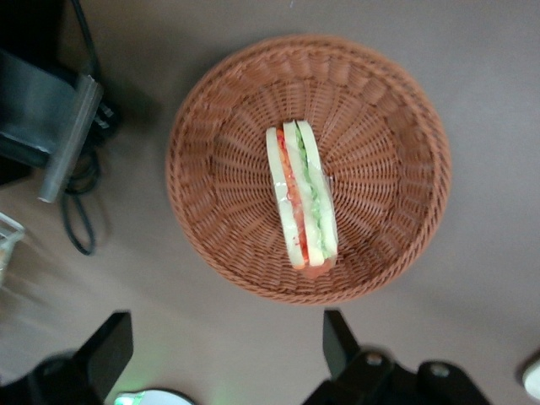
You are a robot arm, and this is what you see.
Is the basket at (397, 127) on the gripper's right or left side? Right.
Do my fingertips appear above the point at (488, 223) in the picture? No.
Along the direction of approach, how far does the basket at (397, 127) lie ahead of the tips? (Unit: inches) 7.7 in.
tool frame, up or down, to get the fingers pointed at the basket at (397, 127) Up.
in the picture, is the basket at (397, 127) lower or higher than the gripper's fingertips Higher.
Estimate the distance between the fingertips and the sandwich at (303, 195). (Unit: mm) 171 mm.
